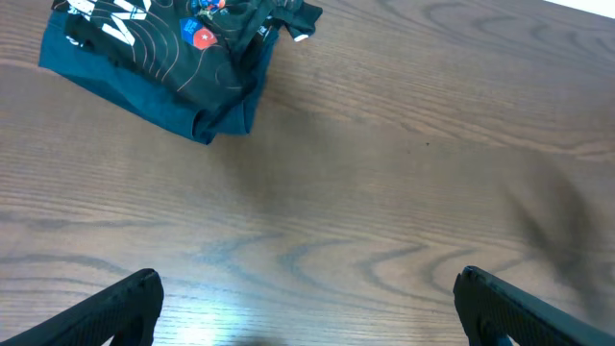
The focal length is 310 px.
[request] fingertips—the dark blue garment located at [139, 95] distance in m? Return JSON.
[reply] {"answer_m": 0.373}
